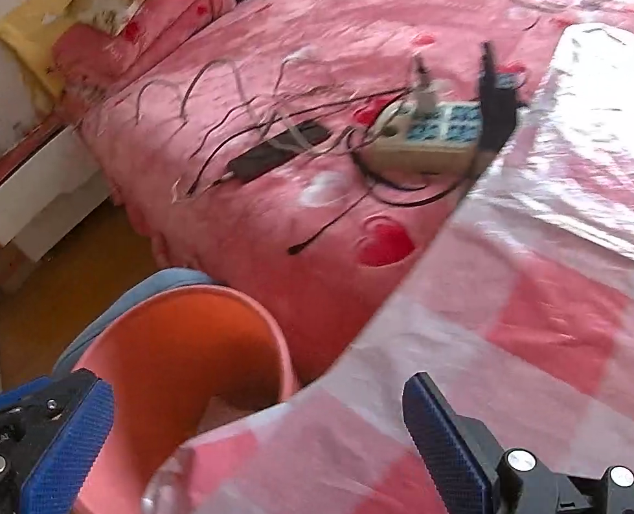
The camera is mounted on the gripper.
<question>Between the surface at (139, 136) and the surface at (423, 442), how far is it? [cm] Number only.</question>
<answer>81.6</answer>
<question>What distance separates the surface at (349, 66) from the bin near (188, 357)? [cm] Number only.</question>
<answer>53.1</answer>
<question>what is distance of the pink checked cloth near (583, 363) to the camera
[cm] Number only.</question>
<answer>13.2</answer>
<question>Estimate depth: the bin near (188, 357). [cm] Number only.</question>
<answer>37.2</answer>
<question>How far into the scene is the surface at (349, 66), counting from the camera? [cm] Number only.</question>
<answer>62.8</answer>
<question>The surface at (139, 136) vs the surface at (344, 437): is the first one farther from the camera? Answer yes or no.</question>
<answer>Yes.</answer>
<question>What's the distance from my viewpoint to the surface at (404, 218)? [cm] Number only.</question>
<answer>33.5</answer>
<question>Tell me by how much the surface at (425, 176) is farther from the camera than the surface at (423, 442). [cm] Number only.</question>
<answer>27.4</answer>
